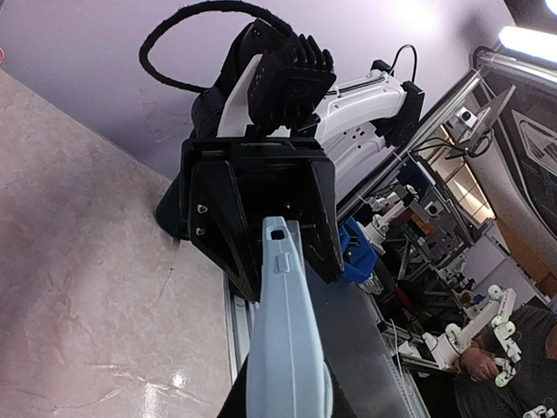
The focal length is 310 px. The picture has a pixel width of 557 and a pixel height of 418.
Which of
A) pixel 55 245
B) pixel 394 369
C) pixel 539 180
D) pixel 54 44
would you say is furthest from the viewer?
pixel 539 180

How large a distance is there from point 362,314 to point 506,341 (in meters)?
0.524

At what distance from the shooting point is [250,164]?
0.194 meters

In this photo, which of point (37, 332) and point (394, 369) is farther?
point (394, 369)

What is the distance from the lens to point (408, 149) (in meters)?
0.743

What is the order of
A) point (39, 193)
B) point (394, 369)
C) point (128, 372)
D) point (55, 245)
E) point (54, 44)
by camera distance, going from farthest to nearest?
point (394, 369) > point (54, 44) > point (39, 193) > point (55, 245) > point (128, 372)

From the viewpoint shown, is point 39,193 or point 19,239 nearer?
point 19,239

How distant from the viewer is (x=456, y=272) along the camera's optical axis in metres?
3.158

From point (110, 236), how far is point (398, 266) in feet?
13.021

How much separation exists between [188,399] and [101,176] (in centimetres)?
36.8

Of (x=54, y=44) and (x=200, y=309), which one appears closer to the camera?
(x=200, y=309)

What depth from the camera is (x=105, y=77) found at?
54.1 centimetres

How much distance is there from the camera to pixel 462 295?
10.003 ft

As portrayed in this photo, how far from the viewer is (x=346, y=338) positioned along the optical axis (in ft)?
2.065

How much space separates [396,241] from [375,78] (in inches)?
156.93

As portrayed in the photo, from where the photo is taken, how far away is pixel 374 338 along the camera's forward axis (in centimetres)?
73.4

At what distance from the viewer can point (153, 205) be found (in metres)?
0.511

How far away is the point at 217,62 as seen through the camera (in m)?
0.574

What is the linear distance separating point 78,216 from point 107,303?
137mm

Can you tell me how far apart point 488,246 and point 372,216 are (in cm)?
283.6

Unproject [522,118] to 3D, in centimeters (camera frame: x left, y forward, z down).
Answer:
(-281.4, 269.5, -104.4)

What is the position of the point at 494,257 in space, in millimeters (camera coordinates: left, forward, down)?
(-2716, 3219, 607)

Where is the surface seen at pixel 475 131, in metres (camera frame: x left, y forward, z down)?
(-0.487, 0.641, -0.193)
